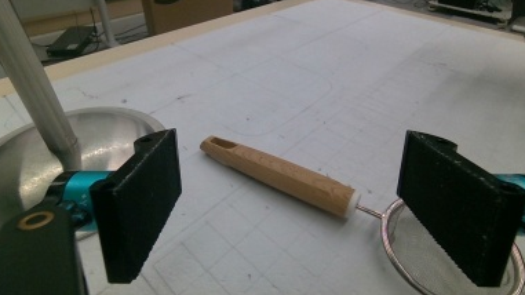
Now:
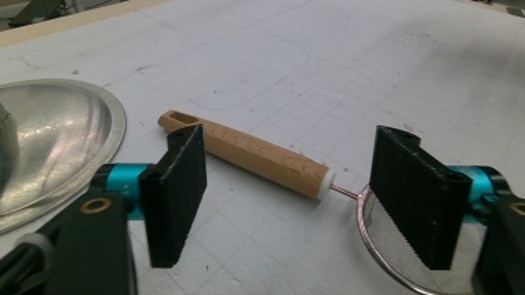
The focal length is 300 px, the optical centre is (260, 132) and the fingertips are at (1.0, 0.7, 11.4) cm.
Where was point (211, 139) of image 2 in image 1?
[248, 163]
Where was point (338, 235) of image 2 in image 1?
[364, 250]
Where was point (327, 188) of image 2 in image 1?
[353, 207]
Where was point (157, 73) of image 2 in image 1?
[196, 102]
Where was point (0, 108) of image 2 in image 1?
[71, 133]
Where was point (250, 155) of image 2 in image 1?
[283, 177]
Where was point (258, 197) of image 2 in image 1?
[291, 215]
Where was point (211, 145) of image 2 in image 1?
[248, 168]
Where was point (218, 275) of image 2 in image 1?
[259, 282]
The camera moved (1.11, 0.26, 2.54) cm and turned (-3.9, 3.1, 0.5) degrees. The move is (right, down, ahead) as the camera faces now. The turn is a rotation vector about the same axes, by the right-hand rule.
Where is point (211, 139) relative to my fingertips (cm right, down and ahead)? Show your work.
Match in image 1: (248, 163)
Lens distortion: small
Corrected for the turn = (248, 163) rotated by (3.9, -3.1, -0.5) degrees = (232, 143)
Shift in x = 232 - 211 = 21 px
Pixels from centre = 232 - 260 = -28 px
Depth = (focal length * move right - pixels from centre * move ahead) / shift = (300 * 1.11 - (-28) * 2.54) / 21 = (333 - (-71.12)) / 21 = 404.12 / 21 = 19.2 cm
Right of the camera = (x - centre x) * depth / focal length = (211 - 260) * 19.2 / 300 = -3.1 cm
Down from the camera = (y - centre y) * depth / focal length = (139 - 132) * 19.2 / 300 = 0.4 cm
Offset = (right, down, depth) - fingertips = (-3.1, 0.4, 19.2) - (1.0, 0.7, 11.4) = (-4.1, -0.3, 7.8) cm
Between the fingers? no
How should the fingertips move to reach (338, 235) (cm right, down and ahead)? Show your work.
Match in image 1: (364, 250)
Lens distortion: small, but there's too little parallax to triangulate reliably
Depth: about 15.9 cm
Right of the camera = (x - centre x) * depth / focal length = (338 - 260) * 15.9 / 300 = 4.1 cm
Down from the camera = (y - centre y) * depth / focal length = (235 - 132) * 15.9 / 300 = 5.5 cm
Offset = (right, down, depth) - fingertips = (4.1, 5.5, 15.9) - (1.0, 0.7, 11.4) = (3.1, 4.8, 4.5) cm
Between the fingers? no
